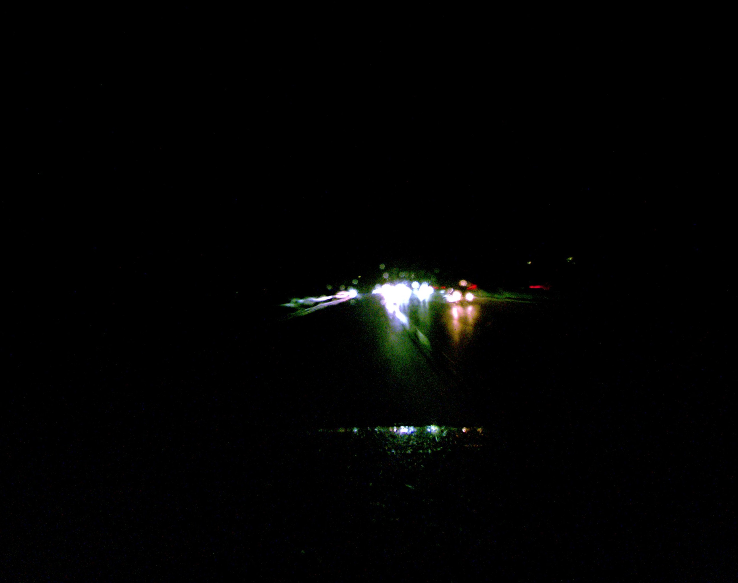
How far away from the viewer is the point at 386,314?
16.4m

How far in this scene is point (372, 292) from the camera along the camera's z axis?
78.9 metres

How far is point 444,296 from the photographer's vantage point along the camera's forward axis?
1016 inches

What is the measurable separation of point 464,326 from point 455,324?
54cm

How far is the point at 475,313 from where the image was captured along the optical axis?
613 inches

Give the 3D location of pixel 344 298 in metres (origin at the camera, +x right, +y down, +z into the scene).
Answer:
(-2.97, 0.46, 29.22)

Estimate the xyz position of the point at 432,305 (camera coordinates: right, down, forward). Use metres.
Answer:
(5.71, 0.97, 24.07)

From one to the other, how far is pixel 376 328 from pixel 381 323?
4.66 ft

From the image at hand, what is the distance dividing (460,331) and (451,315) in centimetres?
572

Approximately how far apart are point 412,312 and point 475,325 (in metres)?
6.62

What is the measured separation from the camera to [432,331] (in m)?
9.63

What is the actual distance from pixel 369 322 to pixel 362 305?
13.9 m

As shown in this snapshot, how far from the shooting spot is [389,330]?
33.9 feet

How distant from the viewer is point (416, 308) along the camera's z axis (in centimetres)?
2045

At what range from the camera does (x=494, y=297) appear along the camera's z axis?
31048mm

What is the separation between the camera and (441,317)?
1430 cm

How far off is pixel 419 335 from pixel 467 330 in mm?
2235

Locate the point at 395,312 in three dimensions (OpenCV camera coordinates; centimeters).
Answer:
(176, 121, 1786)
